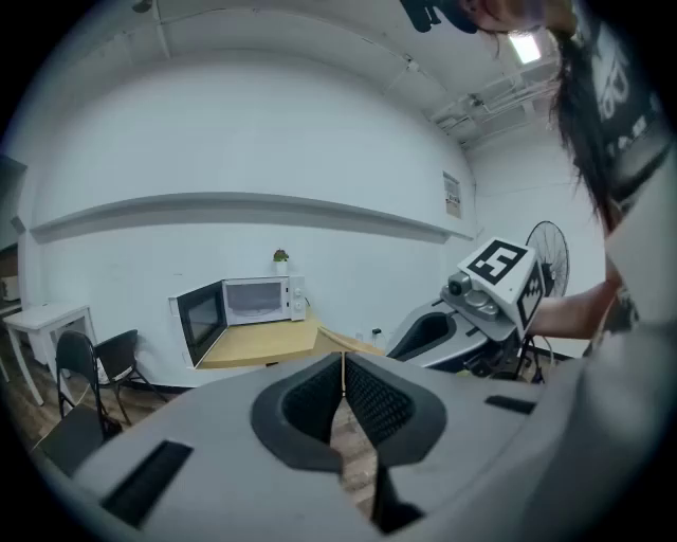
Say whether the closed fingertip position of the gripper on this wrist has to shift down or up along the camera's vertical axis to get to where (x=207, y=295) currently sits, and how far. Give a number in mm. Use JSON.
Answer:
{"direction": "down", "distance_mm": 51}

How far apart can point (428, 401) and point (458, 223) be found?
2404 millimetres

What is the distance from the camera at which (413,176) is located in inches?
55.32

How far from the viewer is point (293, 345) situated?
2.008 ft

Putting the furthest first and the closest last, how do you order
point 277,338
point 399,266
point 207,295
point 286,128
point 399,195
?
point 399,266, point 399,195, point 286,128, point 277,338, point 207,295

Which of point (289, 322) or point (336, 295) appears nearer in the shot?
point (289, 322)

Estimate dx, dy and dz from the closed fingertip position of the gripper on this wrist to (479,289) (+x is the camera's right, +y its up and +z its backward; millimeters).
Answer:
(143, 33, -29)

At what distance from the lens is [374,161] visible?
3.994ft

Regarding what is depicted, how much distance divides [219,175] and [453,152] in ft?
9.60

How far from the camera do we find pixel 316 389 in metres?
0.07

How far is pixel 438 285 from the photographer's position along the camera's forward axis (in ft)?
6.04

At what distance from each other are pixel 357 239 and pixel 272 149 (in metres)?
0.94

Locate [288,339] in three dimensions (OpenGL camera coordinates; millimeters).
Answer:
(-226, -306, -659)

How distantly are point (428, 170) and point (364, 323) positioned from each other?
181.6 centimetres

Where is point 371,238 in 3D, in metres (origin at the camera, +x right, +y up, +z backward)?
(0.292, 0.286, -1.398)

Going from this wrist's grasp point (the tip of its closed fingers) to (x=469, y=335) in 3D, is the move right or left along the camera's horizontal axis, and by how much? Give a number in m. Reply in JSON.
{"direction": "right", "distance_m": 0.118}

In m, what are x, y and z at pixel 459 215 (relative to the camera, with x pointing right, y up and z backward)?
(1.622, 0.745, -1.793)

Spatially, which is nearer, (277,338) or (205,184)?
(277,338)

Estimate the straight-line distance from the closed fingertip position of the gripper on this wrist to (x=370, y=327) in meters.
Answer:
1.44

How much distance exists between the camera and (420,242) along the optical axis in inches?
65.53

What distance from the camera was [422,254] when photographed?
5.527ft

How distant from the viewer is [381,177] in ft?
4.08

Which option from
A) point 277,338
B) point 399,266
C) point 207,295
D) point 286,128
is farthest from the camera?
point 399,266

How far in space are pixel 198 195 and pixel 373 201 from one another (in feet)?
4.14

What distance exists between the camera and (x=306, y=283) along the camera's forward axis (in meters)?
1.18

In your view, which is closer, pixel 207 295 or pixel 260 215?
pixel 207 295

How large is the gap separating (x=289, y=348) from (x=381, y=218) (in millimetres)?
1305
